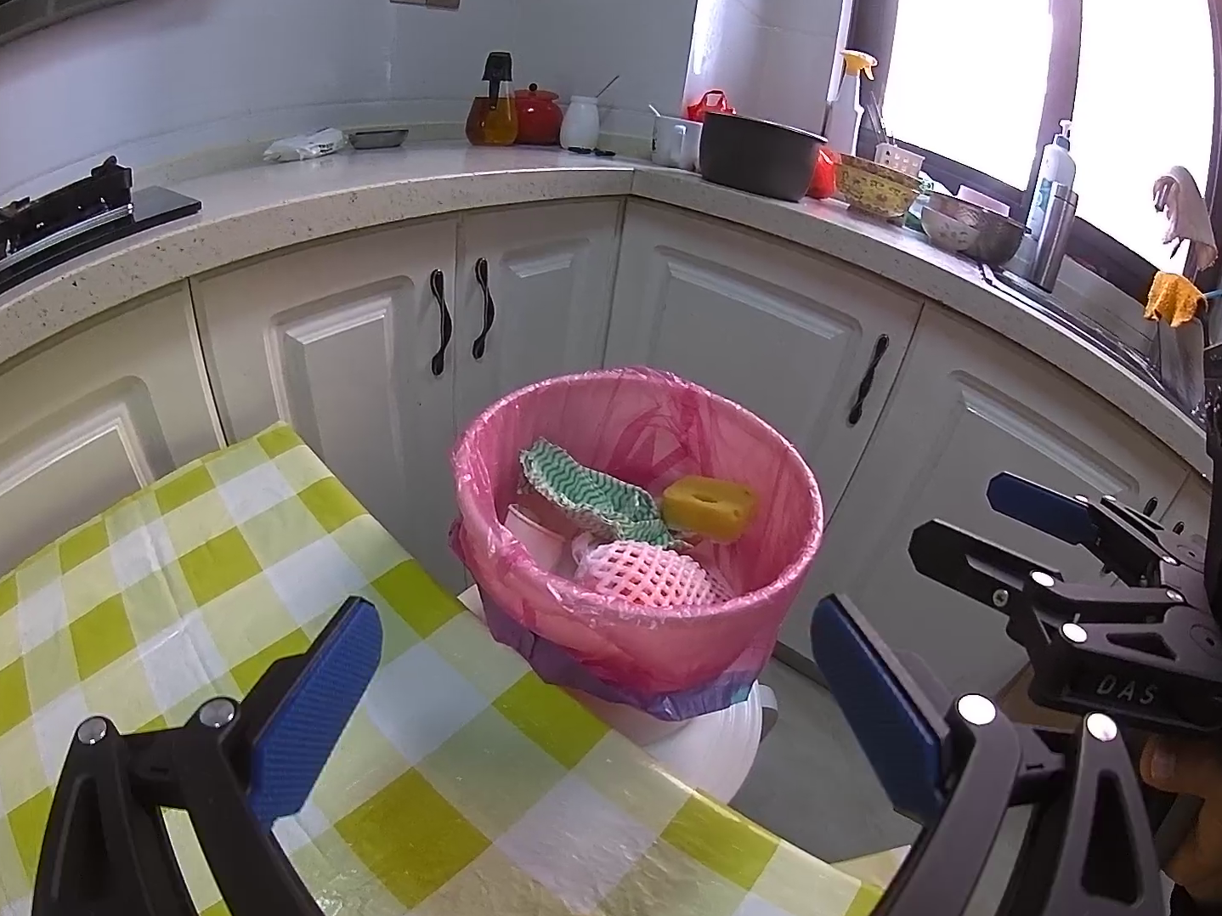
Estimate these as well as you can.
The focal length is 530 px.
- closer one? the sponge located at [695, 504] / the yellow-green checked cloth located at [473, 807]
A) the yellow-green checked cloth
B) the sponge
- A
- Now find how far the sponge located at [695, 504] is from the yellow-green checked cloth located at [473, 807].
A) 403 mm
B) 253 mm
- B
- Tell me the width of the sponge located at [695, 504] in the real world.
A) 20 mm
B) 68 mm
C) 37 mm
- B
